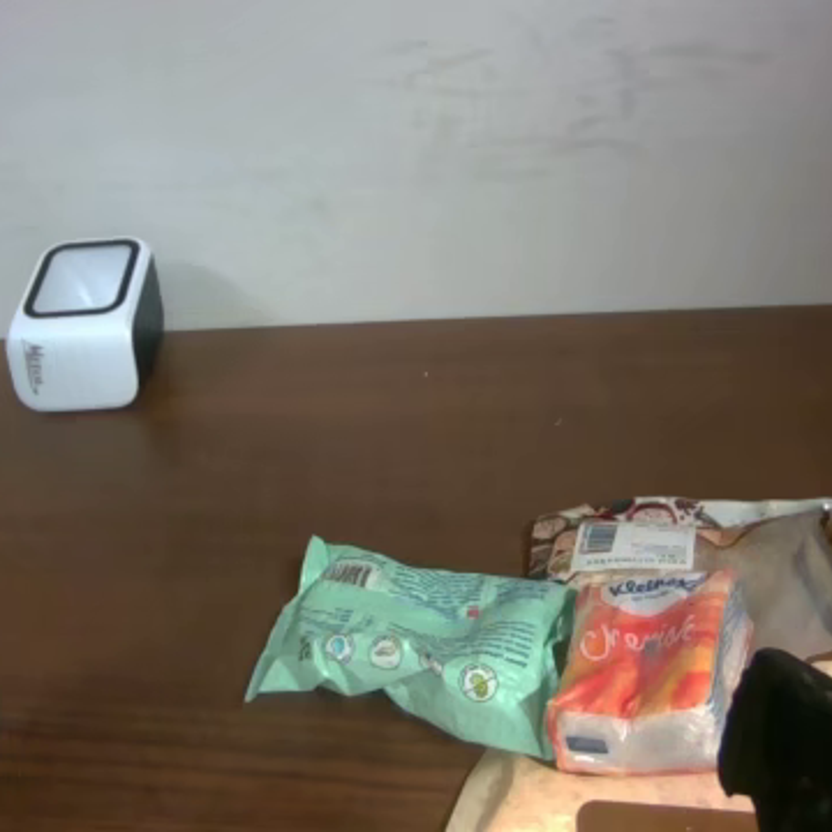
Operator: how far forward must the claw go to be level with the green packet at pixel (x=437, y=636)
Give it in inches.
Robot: 5.7 in.
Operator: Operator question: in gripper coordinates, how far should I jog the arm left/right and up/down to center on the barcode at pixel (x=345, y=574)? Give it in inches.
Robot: Left: 0.1 in, down: 4.5 in.
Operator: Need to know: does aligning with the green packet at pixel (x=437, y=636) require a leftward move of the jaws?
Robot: No.
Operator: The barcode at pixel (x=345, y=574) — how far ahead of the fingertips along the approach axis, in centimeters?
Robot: 18.0 cm.
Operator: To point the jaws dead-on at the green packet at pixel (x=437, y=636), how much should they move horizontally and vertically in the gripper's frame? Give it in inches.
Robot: Right: 1.3 in, down: 4.6 in.
